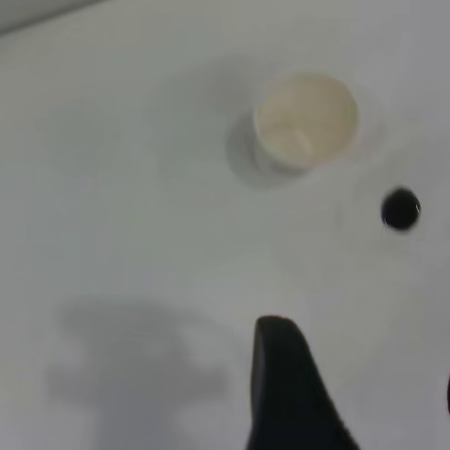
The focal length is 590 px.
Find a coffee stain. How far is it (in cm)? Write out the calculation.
Location: (400, 208)
Edge pixels: (388, 226), (413, 193)
Size in pixels = sqrt((413 - 388)^2 + (226 - 193)^2) = 41 px
Real size: about 4.2 cm
Depth = focal length * real size / size in pixels = 590 * 4.2 / 41 = 60.4 cm
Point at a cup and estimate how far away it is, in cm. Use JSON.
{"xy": [305, 121], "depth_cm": 60.9}
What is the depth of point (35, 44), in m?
0.67
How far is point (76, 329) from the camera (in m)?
0.61
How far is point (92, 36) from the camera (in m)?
0.66
